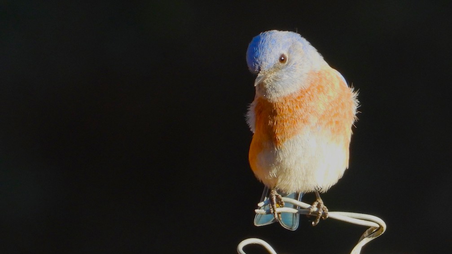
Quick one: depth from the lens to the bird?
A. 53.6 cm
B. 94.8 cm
A. 53.6 cm
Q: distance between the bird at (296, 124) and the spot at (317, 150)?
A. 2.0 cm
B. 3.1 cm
A. 2.0 cm
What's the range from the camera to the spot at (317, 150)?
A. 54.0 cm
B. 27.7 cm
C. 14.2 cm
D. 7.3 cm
A. 54.0 cm
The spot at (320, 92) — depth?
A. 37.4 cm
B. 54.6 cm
B. 54.6 cm
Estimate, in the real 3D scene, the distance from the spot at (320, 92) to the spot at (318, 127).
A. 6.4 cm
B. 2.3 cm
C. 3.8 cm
B. 2.3 cm
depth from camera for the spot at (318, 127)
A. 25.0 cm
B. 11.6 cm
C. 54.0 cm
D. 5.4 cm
C. 54.0 cm
